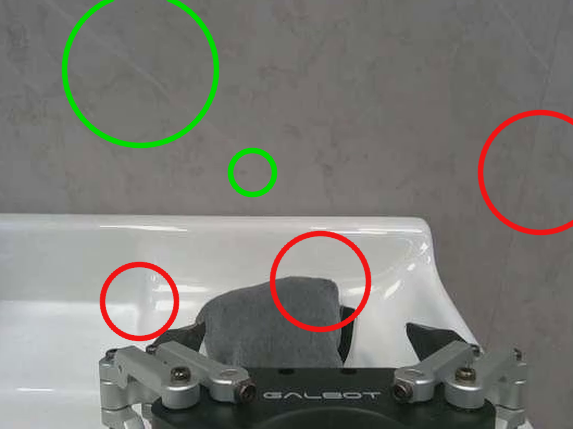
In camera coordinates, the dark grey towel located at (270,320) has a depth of 24.4 centimeters.
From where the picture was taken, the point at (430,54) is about 29.5 centimeters away.
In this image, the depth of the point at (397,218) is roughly 32.8 centimeters.
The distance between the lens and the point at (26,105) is 29.9 centimeters.
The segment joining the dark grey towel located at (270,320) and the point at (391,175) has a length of 15.3 centimeters.
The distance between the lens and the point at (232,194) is 32.7 centimeters.
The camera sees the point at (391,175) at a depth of 32.6 centimeters.
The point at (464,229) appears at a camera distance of 34.4 centimeters.
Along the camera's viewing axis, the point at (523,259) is 35.5 centimeters out.
